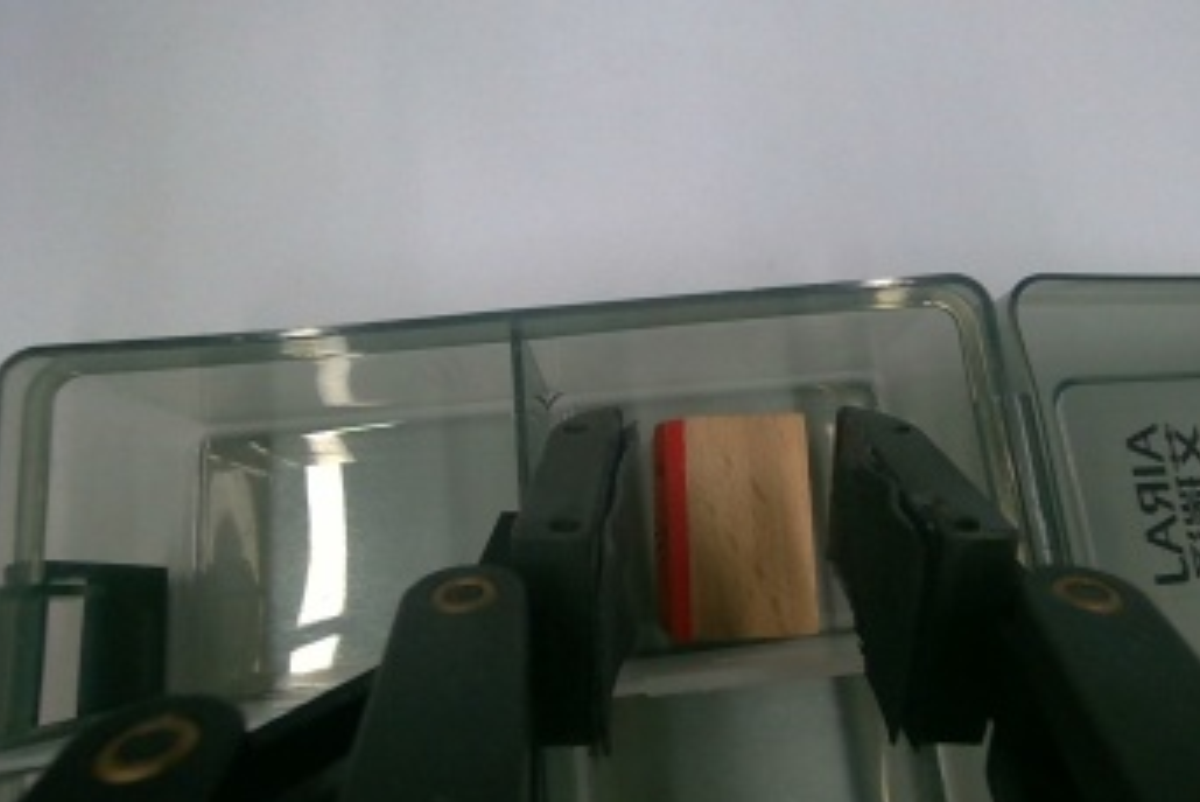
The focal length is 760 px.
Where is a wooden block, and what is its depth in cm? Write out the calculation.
Position in the image: (732, 520)
Edge pixels: (730, 420), (740, 640)
Apparent size = √((740 - 730)² + (640 - 420)²) = 220 px
Real size ≈ 2.9 cm
Depth = focal length · real size / apparent size = 760 · 2.9 / 220 = 10.0 cm
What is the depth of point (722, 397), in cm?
13.5
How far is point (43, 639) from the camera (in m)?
0.100
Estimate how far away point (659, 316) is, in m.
0.102
